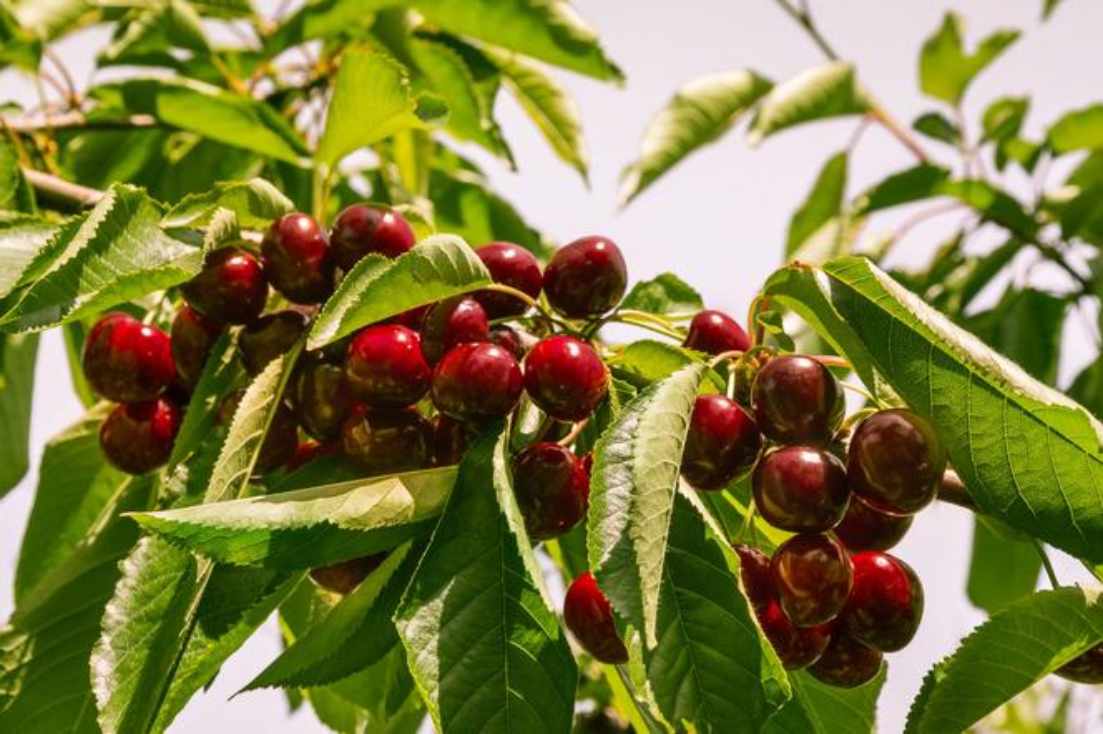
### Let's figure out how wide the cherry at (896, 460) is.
roughly 2.2 cm

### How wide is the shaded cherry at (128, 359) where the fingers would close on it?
About 2.3 cm across.

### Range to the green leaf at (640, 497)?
The green leaf at (640, 497) sits about 41.3 cm away.

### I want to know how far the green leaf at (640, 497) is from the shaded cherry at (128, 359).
Just about 19.1 cm.

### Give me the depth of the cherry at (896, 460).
I'd say 45.1 cm.

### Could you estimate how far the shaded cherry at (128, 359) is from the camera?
It's roughly 54.4 cm from the lens.

